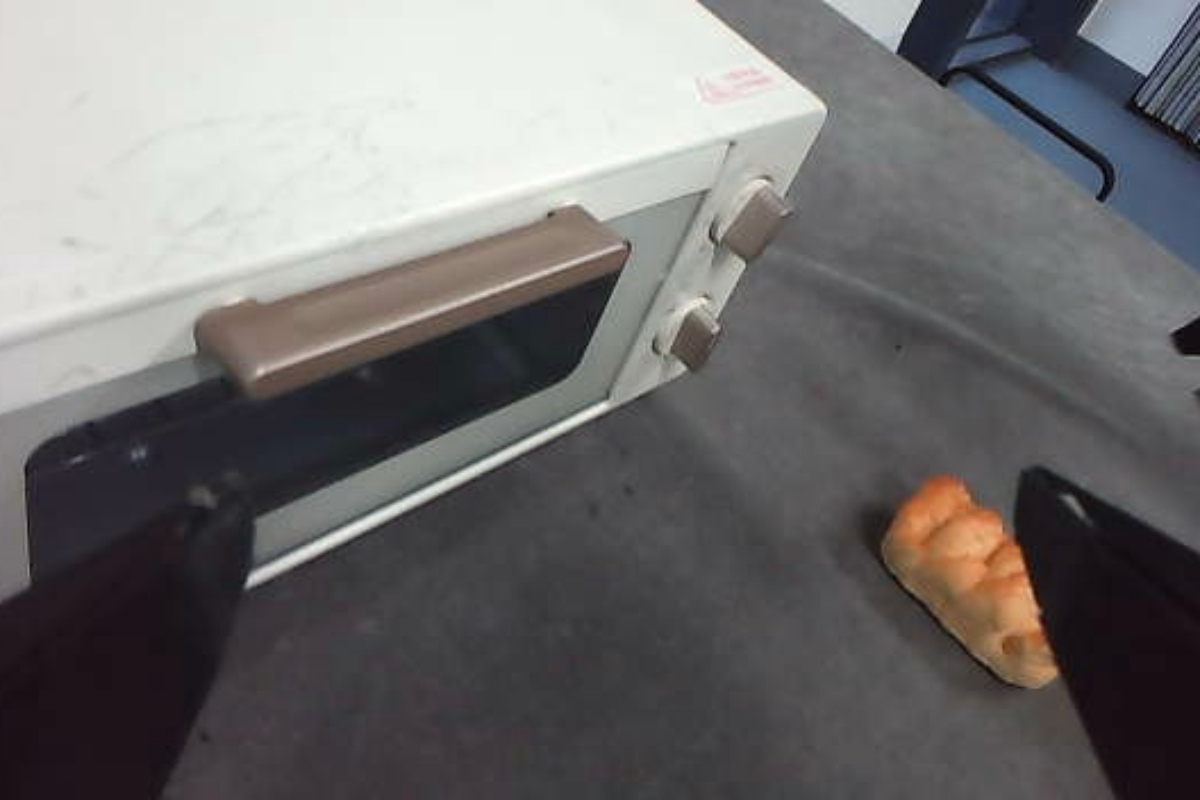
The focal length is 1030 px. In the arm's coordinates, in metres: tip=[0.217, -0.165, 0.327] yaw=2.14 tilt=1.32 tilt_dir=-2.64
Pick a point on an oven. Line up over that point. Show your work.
Oven: pixel (282, 144)
Where the gripper would land: below the image
Gap right in the image ≈ -0.088 m
Gap up in the image ≈ 0.187 m
Image right, in the arm's axes = (cos(yaw), sin(yaw)) = (cos(2.14), sin(2.14)) = (-0.539, 0.842)
Image up, in the arm's axes = (-sin(yaw), cos(yaw)) = (-0.842, -0.539)
Move = gap right * image right + gap up * image up = -0.088 * (-0.539, 0.842) + 0.187 * (-0.842, -0.539) = (-0.110, -0.175) m
Goal = tip + move = (0.217, -0.165) + (-0.110, -0.175) = (0.107, -0.340) m
Length of the move = sqrt((-0.110)^2 + (-0.175)^2) = 0.207 m
Already lined up (within 0.02 m)? 0.207 >= 0.02, so no
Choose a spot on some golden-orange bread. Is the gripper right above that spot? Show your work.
Golden-orange bread: pixel (967, 576)
Where the gripper would land: below the image
Gap right in the image ≈ 0.239 m
Gap up in the image ≈ 0.238 m
Image right, in the arm's axes = (cos(yaw), sin(yaw)) = (cos(2.14), sin(2.14)) = (-0.539, 0.842)
Image up, in the arm's axes = (-sin(yaw), cos(yaw)) = (-0.842, -0.539)
Move = gap right * image right + gap up * image up = 0.239 * (-0.539, 0.842) + 0.238 * (-0.842, -0.539) = (-0.329, 0.073) m
Goal = tip + move = (0.217, -0.165) + (-0.329, 0.073) = (-0.112, -0.092) m
Length of the move = sqrt((-0.329)^2 + 0.073^2) = 0.337 m
Lined up (within 0.02 m)? 0.337 >= 0.02, so no
